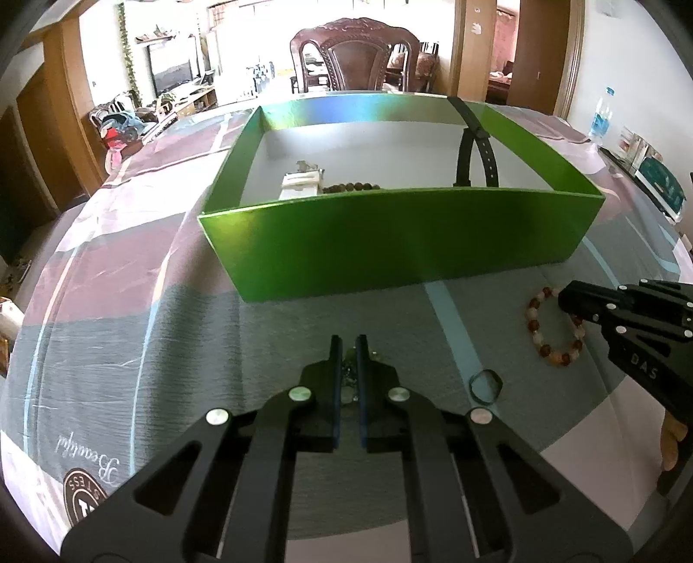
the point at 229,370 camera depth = 13.7 centimetres
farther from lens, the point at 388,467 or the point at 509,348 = The point at 509,348
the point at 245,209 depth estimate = 11.1 centimetres
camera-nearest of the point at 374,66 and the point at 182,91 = The point at 374,66
